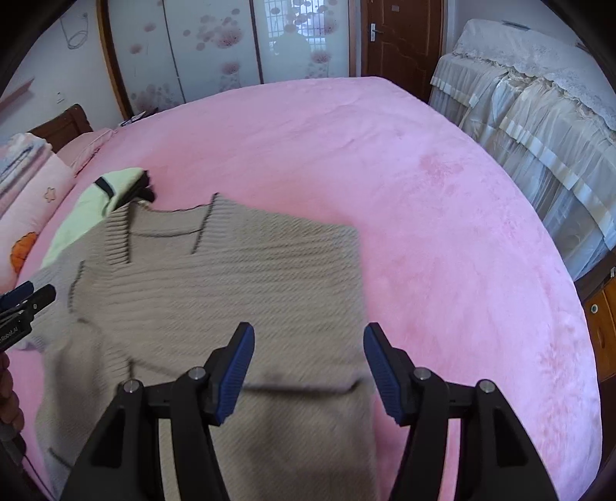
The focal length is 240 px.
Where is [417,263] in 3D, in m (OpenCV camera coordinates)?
(0.121, -0.002, 0.244)

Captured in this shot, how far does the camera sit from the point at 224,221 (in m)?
0.290

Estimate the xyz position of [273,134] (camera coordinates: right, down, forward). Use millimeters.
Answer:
(-82, -305, 486)

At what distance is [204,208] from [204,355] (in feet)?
0.708

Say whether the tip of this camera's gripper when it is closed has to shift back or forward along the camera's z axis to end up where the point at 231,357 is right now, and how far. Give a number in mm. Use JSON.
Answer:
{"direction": "back", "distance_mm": 46}

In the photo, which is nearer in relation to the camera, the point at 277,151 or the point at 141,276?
the point at 141,276

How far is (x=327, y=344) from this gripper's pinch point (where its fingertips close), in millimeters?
67

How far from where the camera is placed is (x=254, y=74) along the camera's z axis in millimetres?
1349

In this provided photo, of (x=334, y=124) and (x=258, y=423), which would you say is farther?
(x=334, y=124)

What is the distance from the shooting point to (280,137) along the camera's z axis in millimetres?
468

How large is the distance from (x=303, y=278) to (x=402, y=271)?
0.349 ft

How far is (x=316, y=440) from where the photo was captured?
0.150 metres

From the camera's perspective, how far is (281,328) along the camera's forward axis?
0.201m

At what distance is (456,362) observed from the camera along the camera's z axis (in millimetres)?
176

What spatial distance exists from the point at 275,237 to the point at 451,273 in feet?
0.680

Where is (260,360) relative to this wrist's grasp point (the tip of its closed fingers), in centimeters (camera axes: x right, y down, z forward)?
(-4.2, 4.5, 5.8)

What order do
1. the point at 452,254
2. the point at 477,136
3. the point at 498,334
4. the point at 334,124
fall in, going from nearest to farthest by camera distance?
the point at 498,334, the point at 452,254, the point at 334,124, the point at 477,136

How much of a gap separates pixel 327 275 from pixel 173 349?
0.175m

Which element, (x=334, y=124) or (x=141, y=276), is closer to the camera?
(x=141, y=276)

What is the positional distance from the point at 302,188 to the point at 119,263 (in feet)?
0.991

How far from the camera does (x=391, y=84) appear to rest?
2.640 feet

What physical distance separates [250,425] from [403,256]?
0.230 metres

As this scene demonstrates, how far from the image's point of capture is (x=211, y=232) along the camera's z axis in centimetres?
28.4

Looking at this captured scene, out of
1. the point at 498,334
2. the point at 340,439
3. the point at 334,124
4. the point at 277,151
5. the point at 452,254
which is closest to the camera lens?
the point at 340,439

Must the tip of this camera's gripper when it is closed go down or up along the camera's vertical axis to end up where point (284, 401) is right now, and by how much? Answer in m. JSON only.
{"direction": "down", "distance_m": 0.077}

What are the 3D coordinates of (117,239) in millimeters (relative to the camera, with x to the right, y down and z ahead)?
(-295, -40, 272)

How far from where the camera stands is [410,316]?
0.688 ft
